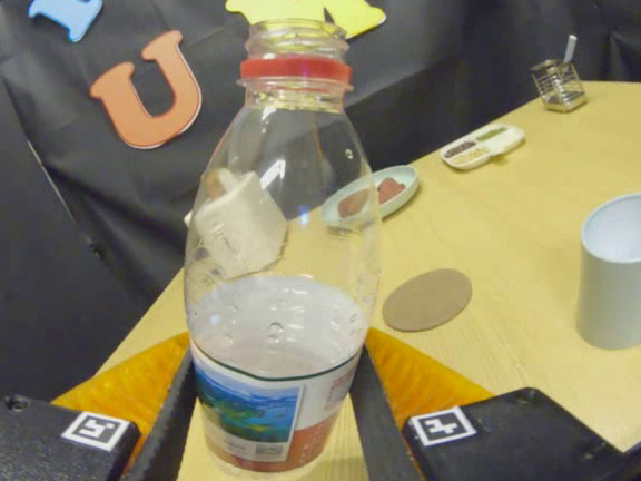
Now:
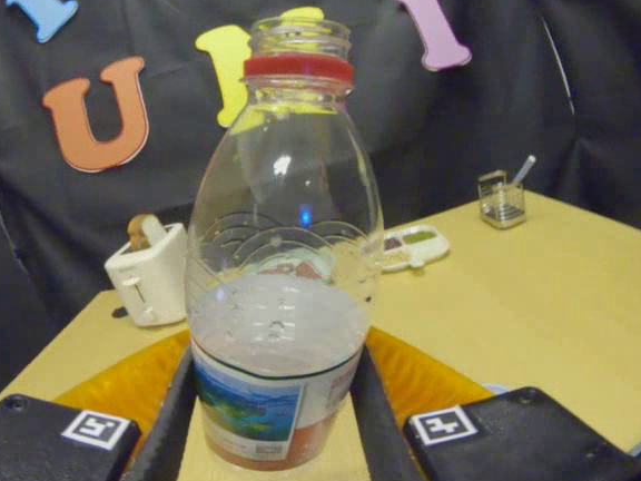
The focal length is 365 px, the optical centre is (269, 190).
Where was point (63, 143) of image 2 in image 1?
[120, 126]
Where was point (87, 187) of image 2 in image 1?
[151, 163]
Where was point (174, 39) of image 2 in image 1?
[204, 7]
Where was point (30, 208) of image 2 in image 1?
[100, 195]
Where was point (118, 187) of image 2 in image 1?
[182, 156]
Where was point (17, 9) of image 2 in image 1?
[42, 18]
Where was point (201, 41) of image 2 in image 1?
[231, 4]
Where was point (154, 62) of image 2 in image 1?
[190, 32]
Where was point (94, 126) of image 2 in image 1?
[146, 103]
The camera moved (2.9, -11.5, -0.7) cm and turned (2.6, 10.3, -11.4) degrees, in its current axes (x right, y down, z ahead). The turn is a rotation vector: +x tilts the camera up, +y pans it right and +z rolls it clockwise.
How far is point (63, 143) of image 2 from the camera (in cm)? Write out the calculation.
Match in image 1: (120, 126)
Lens distortion: too large to triangulate
Depth ≈ 87.8 cm
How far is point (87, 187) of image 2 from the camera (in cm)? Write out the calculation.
Match in image 1: (151, 163)
Lens distortion: too large to triangulate
Depth ≈ 88.3 cm
